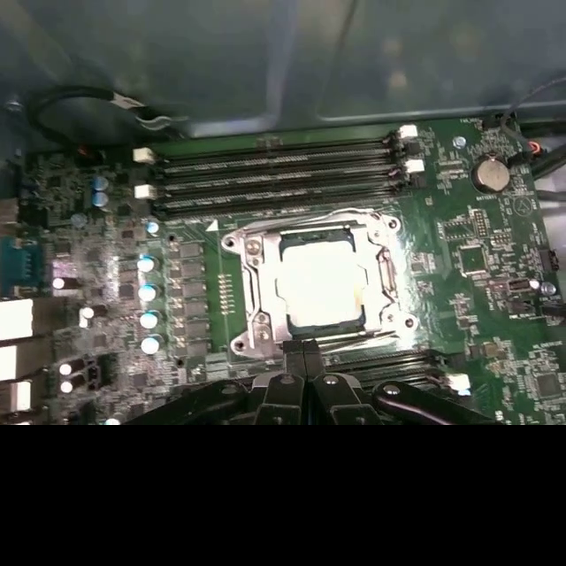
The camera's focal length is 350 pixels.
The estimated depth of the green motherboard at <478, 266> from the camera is 20.4 centimetres.
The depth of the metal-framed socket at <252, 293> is 19.0 centimetres.
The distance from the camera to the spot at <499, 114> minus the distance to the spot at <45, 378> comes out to 4.1 centimetres.
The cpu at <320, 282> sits 18.8 centimetres from the camera.
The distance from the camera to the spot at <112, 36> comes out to 12.4 centimetres.
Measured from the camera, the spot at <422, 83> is 17.8 centimetres away.
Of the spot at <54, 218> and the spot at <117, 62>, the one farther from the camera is the spot at <54, 218>.
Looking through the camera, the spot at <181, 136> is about 20.6 centimetres away.
